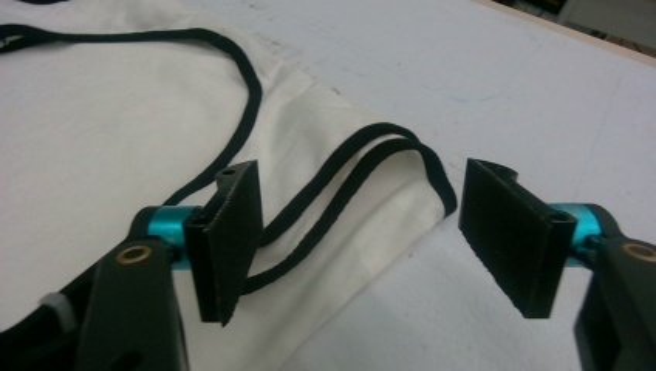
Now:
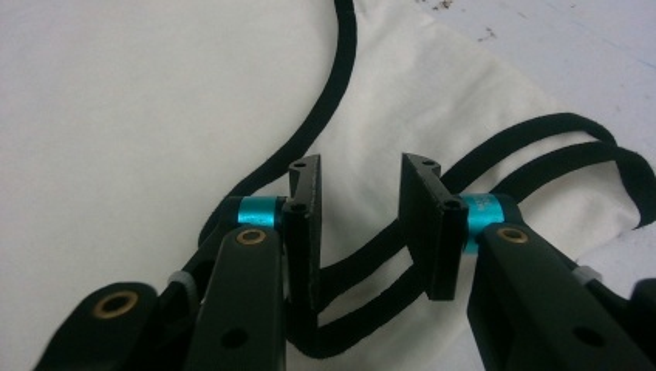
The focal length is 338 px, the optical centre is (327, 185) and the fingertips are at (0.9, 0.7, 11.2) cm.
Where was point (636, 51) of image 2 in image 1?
[447, 91]
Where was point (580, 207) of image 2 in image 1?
[412, 200]
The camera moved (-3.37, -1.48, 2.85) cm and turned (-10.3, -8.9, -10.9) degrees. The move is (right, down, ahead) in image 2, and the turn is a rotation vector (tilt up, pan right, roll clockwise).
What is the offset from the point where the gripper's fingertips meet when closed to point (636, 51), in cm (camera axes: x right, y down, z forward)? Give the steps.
Match in image 1: (447, 91)
Lens distortion: small
Without the rotation = (447, 91) rotated by (10.3, 8.9, 10.9) degrees = (545, 45)
Disparity in x = 545 - 636 = -91 px
Pixels from centre = 545 - 327 = 218 px
Depth = (focal length * move right - pixels from centre * move ahead) / disparity = (338 * (-3.37) - 218 * 2.85) / (-91) = (-1139.06 - 621.3) / (-91) = -1760.36 / (-91) = 19.3 cm
Right of the camera ≈ 17.8 cm
Down from the camera ≈ -7.7 cm
From the fingertips = (right, down, depth) - fingertips = (17.8, -7.7, 19.3) - (0.9, 0.7, 11.2) = (16.9, -8.4, 8.1) cm
Between the fingers? no
